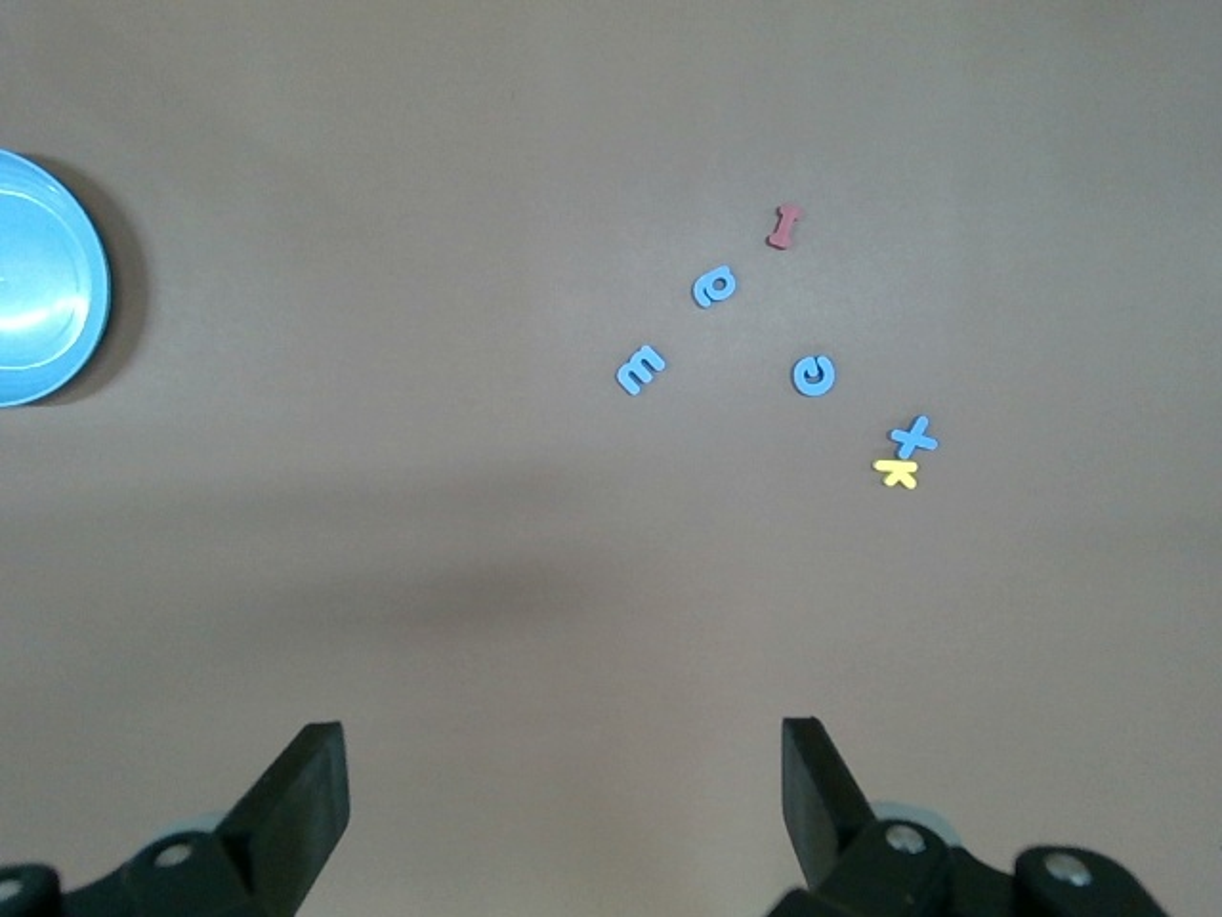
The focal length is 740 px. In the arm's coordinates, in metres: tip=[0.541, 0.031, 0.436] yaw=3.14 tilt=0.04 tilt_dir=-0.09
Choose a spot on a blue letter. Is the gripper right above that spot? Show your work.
Blue letter: at (634, 373)
Where the gripper would land: (618, 474)
Gap right in the picture ≈ 0.014 m
Gap up in the picture ≈ 0.081 m
Picture right, in the arm's axes = (cos(yaw), sin(yaw)) = (cos(3.14), sin(3.14)) = (-1.000, 0.002)
Picture up, in the arm's axes = (-sin(yaw), cos(yaw)) = (-0.002, -1.000)
Move = gap right × picture right + gap up × picture up = 0.014 × (-1.000, 0.002) + 0.081 × (-0.002, -1.000) = (-0.014, -0.081) m
Target = tip + move = (0.541, 0.031) + (-0.014, -0.081) = (0.527, -0.050) m
Length of the move = √((-0.014)² + (-0.081)²) = 0.082 m
Lined up (within 0.02 m)? 0.082 ≥ 0.02, so no
